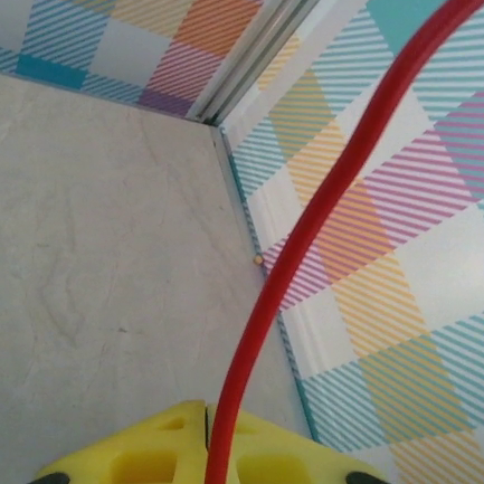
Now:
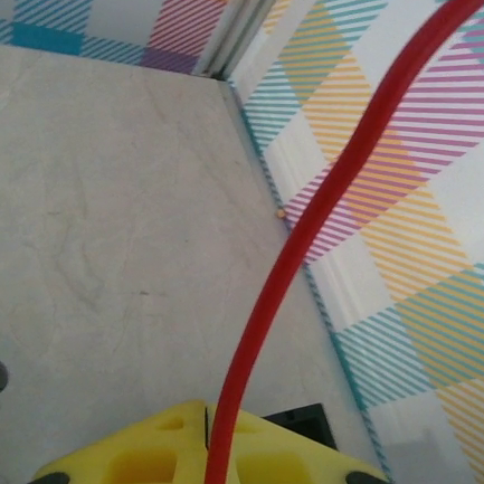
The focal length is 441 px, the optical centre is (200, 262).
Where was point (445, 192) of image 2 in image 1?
[410, 261]
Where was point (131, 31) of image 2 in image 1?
[132, 73]
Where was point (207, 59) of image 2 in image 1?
[201, 105]
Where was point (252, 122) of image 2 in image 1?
[238, 169]
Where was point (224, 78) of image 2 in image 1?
[216, 124]
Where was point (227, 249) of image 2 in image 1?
[205, 292]
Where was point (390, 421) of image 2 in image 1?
hidden
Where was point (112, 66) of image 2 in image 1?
[111, 105]
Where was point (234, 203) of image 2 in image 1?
[215, 248]
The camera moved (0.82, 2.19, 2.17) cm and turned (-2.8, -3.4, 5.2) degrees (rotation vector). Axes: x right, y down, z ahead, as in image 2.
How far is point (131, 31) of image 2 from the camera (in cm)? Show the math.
In image 1: (132, 73)
Lens distortion: small
Corrected for the turn = (132, 73) rotated by (2.8, 3.4, -5.2) degrees = (139, 55)
Parallax in y = 55 − 31 = 24 px
Pixels from centre = 55 − 262 = -207 px
Depth = (focal length × move down − pixels from centre × move ahead) / parallax = (441 × 2.19 − (-207) × 2.17) / 24 = (965.79 − (-449.19)) / 24 = 1414.98 / 24 = 59.0 cm
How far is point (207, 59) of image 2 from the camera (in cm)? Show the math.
In image 1: (201, 105)
Lens distortion: small
Corrected for the turn = (201, 105) rotated by (2.8, 3.4, -5.2) degrees = (212, 80)
Parallax in y = 80 − 59 = 21 px
Pixels from centre = 80 − 262 = -182 px
Depth = (focal length × move down − pixels from centre × move ahead) / parallax = (441 × 2.19 − (-182) × 2.17) / 21 = (965.79 − (-394.94)) / 21 = 1360.73 / 21 = 64.8 cm
